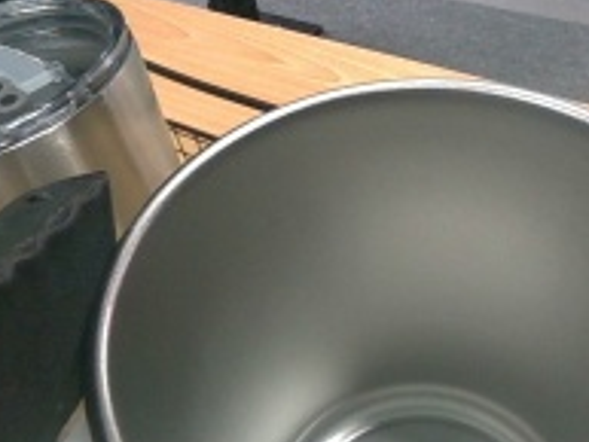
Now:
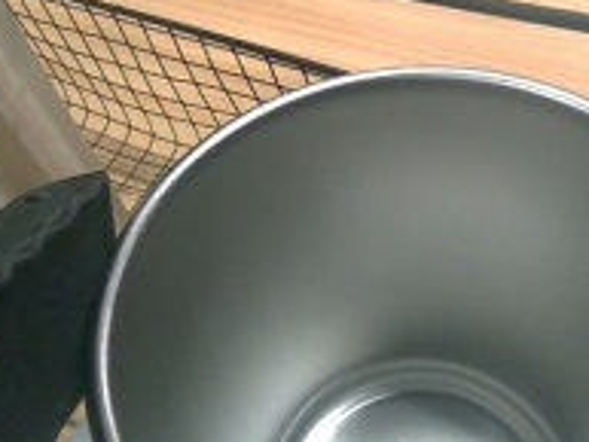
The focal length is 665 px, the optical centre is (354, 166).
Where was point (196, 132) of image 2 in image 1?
hidden
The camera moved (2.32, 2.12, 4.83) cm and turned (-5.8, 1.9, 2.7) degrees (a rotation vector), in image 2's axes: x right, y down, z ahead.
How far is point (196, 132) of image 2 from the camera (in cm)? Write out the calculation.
Same point in image 1: hidden, so can't triangulate
Depth by eye ≈ 29.5 cm
